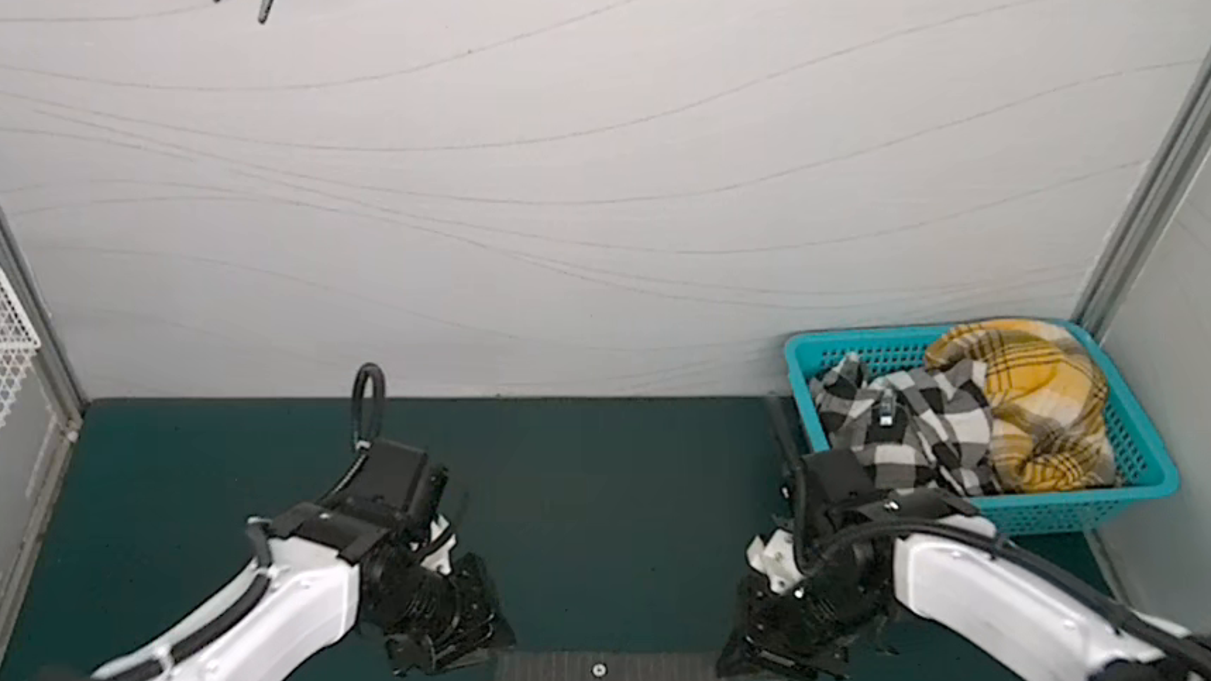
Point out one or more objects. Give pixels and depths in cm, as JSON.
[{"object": "yellow plaid shirt", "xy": [1046, 391], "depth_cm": 108.4}]
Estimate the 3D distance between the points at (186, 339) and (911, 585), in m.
0.86
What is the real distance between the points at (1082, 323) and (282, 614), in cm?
100.7
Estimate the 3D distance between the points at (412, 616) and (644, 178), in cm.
53.8
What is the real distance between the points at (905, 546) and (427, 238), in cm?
64.9
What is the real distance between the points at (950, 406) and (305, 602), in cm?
79.0
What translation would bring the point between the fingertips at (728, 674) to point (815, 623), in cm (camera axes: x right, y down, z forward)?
4.3, -6.1, -12.4
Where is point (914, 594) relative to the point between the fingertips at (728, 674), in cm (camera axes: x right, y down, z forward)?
7.0, -9.6, -25.4
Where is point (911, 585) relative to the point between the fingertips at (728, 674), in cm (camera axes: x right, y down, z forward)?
6.9, -10.2, -25.4
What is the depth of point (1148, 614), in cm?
110.5
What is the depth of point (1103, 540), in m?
1.18
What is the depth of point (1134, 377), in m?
1.13
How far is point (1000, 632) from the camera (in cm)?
60.1
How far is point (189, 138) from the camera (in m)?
1.02
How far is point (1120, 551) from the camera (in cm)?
115.9
